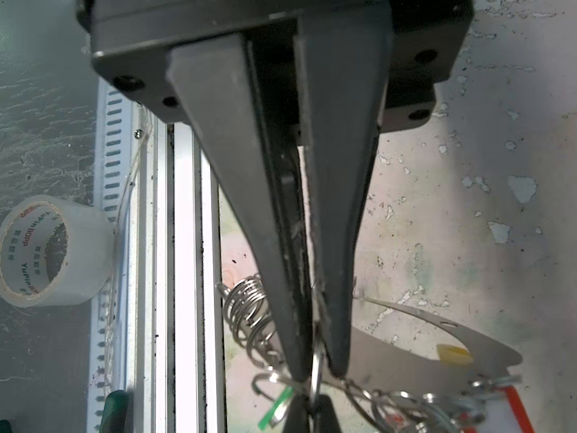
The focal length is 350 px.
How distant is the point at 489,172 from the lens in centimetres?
26.2

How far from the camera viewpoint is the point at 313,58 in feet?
0.239

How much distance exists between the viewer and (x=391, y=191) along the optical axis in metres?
0.282

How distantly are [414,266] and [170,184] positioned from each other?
0.237 meters

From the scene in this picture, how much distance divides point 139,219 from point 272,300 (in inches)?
12.04

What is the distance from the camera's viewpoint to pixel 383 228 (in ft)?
0.917

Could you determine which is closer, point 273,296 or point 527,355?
point 273,296

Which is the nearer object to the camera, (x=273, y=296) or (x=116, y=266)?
(x=273, y=296)

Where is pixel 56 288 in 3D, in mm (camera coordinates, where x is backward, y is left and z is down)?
(-313, 196, 57)

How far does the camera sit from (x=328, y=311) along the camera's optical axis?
82 millimetres

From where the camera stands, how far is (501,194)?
0.257 metres

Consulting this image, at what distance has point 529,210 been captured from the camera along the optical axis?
250 millimetres

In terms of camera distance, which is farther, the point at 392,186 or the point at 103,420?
the point at 103,420

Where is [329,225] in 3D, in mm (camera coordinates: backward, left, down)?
(-75, -9, 2)

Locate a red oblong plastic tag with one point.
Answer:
(503,431)

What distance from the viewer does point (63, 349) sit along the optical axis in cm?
35.2

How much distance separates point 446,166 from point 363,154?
0.751 ft

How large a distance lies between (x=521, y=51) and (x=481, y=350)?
218 mm
